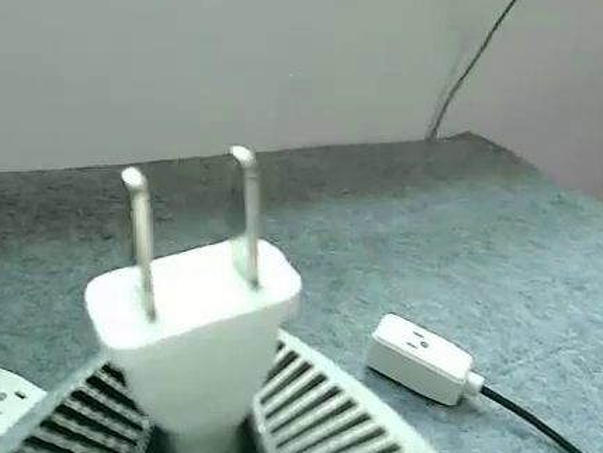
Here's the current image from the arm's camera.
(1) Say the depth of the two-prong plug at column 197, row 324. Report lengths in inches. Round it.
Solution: That's 3 inches.
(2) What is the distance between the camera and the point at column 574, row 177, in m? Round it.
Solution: Depth: 0.96 metres.
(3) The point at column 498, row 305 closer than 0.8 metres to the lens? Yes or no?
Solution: yes
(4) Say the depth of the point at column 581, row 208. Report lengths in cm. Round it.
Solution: 71 centimetres.
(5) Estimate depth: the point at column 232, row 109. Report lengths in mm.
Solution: Looks like 542 millimetres.
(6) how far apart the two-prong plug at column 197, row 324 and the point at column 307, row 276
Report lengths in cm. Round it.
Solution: 36 centimetres or so.
